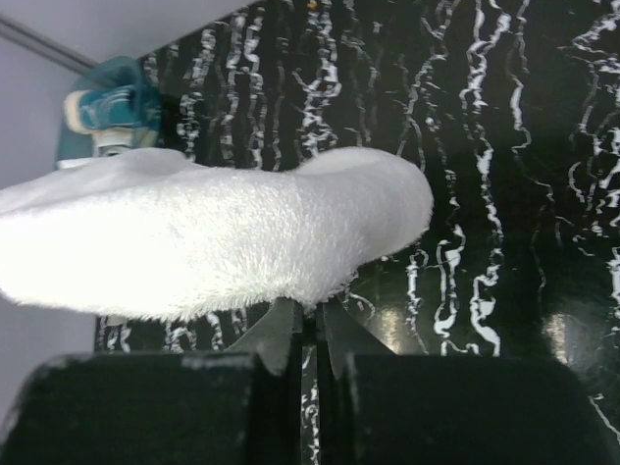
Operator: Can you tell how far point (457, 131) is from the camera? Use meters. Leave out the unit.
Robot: 0.438
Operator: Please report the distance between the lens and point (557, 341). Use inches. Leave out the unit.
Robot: 14.1
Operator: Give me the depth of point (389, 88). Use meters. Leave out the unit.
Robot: 0.491
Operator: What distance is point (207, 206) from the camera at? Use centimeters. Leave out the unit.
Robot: 11.8
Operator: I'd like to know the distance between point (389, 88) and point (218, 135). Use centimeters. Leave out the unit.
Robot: 29.9
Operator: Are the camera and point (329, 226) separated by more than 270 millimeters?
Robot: no
